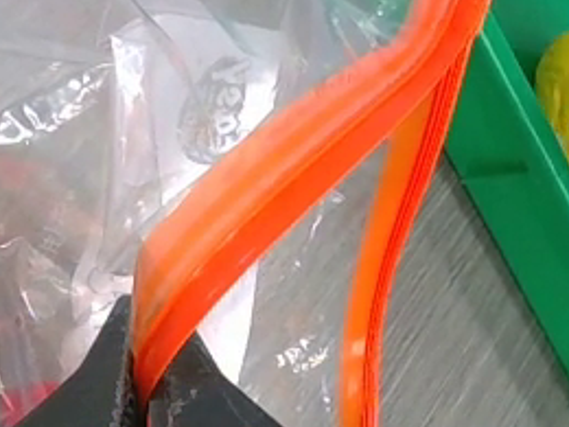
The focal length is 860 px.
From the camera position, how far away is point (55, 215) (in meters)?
0.25

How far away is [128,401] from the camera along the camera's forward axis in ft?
0.33

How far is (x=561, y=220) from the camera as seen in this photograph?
36.0 cm

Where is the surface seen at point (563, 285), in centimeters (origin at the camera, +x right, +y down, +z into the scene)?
(12.2, 3.2, 39.8)

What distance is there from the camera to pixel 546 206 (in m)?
0.37

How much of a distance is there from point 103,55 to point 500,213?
0.20m

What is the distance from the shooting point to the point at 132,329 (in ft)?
0.41

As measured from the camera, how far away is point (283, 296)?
1.113 ft

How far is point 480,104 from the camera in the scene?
0.36m

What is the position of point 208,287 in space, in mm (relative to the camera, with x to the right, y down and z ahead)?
(-11, 10, 117)

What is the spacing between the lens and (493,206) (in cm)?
39.6

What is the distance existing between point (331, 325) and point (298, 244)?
3.7 centimetres

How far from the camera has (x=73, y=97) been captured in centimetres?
26.2

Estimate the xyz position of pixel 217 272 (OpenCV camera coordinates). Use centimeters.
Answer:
(-0.9, 0.8, 11.8)
